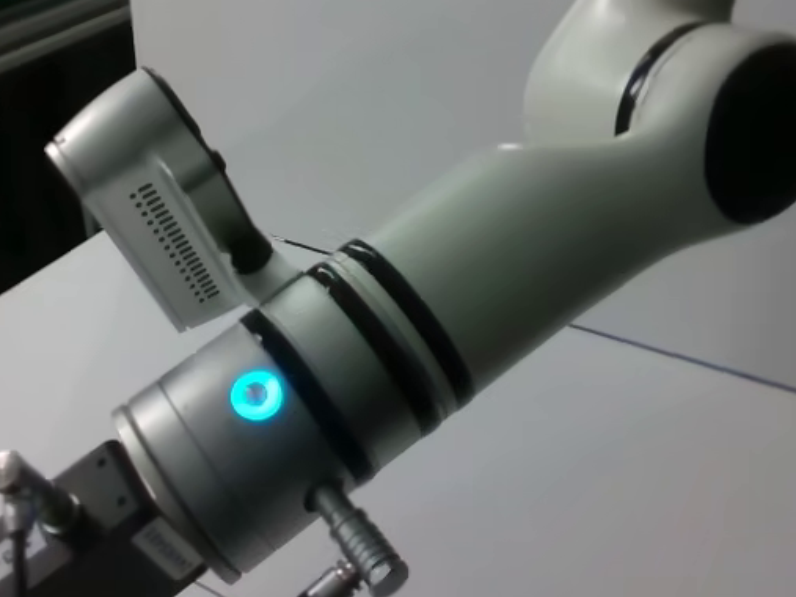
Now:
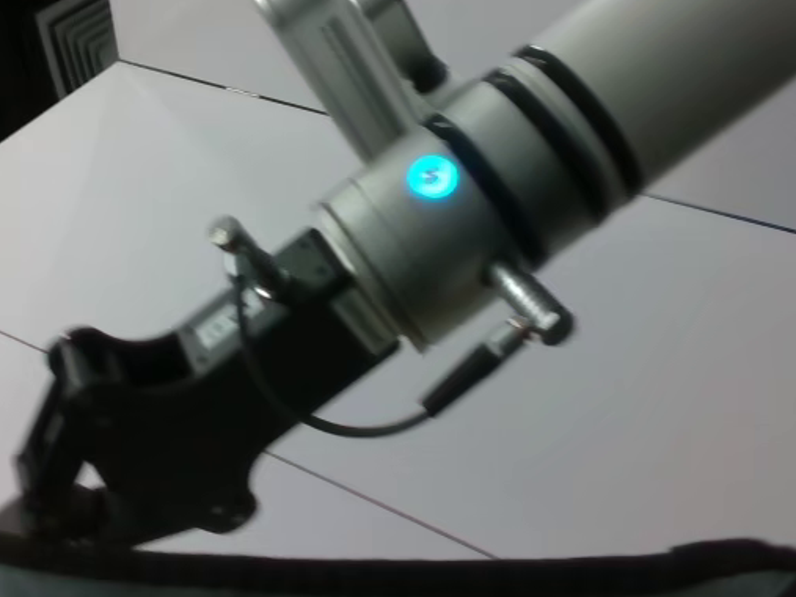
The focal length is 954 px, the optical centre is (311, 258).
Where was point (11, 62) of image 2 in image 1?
[44, 196]
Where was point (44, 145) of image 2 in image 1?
[68, 286]
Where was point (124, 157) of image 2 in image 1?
[147, 302]
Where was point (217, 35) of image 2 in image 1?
[247, 184]
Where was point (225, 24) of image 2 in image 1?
[256, 174]
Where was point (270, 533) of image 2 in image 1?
out of view
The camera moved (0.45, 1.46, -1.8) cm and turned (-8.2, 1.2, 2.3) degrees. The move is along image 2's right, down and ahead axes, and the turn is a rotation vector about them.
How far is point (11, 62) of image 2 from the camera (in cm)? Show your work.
In image 1: (44, 196)
Lens distortion: small
Without the rotation = (44, 196) rotated by (8.2, -1.2, -2.3) degrees = (12, 67)
Parallax in y = 67 − 62 = 5 px, too small to triangulate
Depth ≈ 239.4 cm
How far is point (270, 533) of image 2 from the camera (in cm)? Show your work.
In image 1: out of view, so can't triangulate
Depth ≈ 58.2 cm
